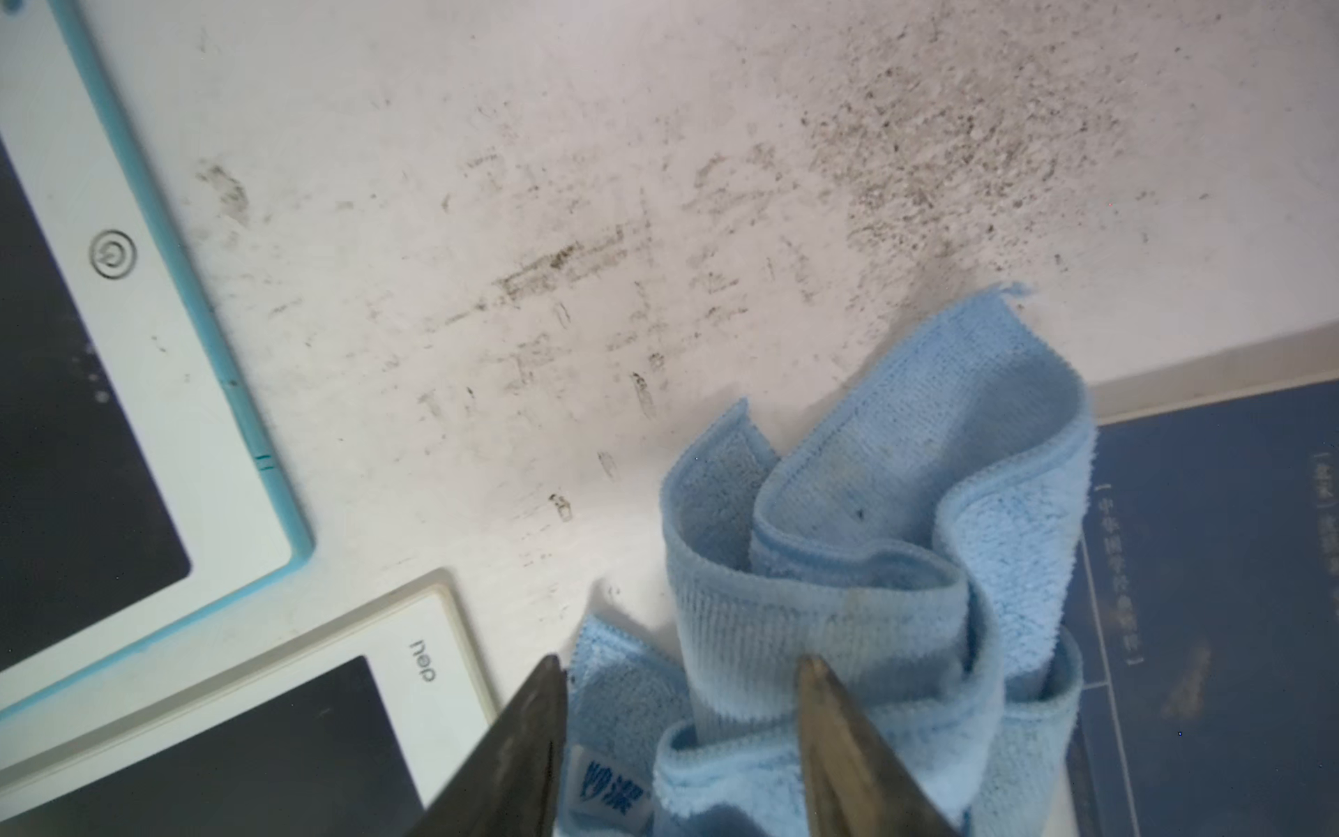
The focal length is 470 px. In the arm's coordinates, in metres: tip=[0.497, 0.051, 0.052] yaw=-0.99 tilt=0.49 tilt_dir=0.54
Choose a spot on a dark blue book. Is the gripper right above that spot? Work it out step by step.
Dark blue book: at (1216, 578)
Going straight down, the gripper lands at: (669, 604)
Error right in the picture ≈ 0.156 m
Error up in the picture ≈ 0.010 m
Picture right, in the arm's axes = (cos(yaw), sin(yaw)) = (cos(-0.99), sin(-0.99)) = (0.549, -0.836)
Picture up, in the arm's axes = (-sin(yaw), cos(yaw)) = (0.836, 0.549)
Move = error right × picture right + error up × picture up = 0.156 × (0.549, -0.836) + 0.010 × (0.836, 0.549) = (0.094, -0.125) m
New position = tip + move = (0.497, 0.051) + (0.094, -0.125) = (0.591, -0.074) m
Length of the move = √(0.094² + (-0.125)²) = 0.156 m
Lined up (within 0.02 m)? 0.156 ≥ 0.02, so no
